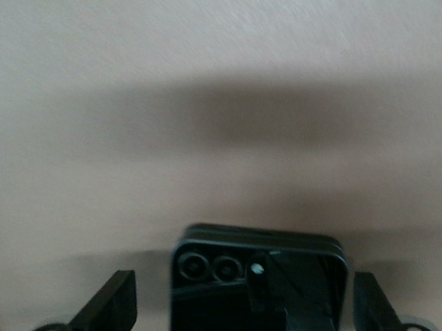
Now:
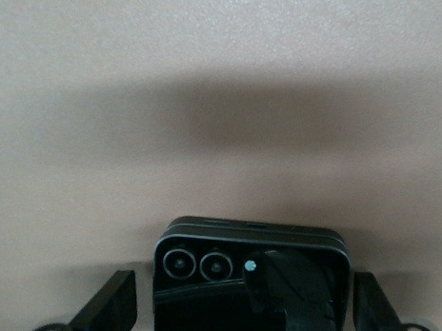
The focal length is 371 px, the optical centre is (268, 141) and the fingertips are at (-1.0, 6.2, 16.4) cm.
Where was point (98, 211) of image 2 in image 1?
[110, 205]
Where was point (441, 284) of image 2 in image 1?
[433, 274]
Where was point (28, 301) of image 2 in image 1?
[42, 290]
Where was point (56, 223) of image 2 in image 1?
[70, 216]
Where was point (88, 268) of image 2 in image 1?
[98, 259]
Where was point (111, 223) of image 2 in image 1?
[122, 216]
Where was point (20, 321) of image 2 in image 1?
[35, 308]
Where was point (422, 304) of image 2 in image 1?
[415, 292]
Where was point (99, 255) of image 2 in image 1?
[109, 246]
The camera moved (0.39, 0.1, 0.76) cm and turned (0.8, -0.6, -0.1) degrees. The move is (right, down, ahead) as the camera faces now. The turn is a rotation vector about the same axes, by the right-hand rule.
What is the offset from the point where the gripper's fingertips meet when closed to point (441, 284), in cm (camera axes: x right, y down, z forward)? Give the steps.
In image 1: (433, 274)
Lens distortion: small
Corrected for the turn = (433, 274) rotated by (-0.8, 0.6, 0.1) degrees = (438, 281)
Parallax in x = 438 - 441 = -3 px, too small to triangulate
Depth ≈ 14.8 cm
Right of the camera = (x - centre x) · depth / focal length = (441 - 268) · 14.8 / 371 = 6.9 cm
Down from the camera = (y - centre y) · depth / focal length = (284 - 141) · 14.8 / 371 = 5.7 cm
From the fingertips = (right, down, depth) - fingertips = (6.9, 5.7, 14.8) - (-1.0, 6.2, 16.4) = (7.9, -0.5, -1.6) cm
Would the fingertips close on that exact spot? no
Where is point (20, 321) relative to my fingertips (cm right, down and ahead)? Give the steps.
In image 1: (35, 308)
Lens distortion: small
Corrected for the turn = (35, 308) rotated by (-0.8, 0.6, 0.1) degrees = (39, 313)
Parallax in x = 39 - 20 = 19 px
Pixels from centre = 39 - 268 = -229 px
Depth = (focal length · move right - pixels from centre · move ahead) / parallax = (371 · 0.39 - (-229) · 0.76) / 19 = (144.69 - (-174.04)) / 19 = 318.73 / 19 = 16.8 cm
Right of the camera ≈ -11.4 cm
Down from the camera ≈ 8.3 cm
From the fingertips = (right, down, depth) - fingertips = (-11.4, 8.3, 16.8) - (-1.0, 6.2, 16.4) = (-10.4, 2.1, 0.4) cm
Would the fingertips close on that exact spot? no
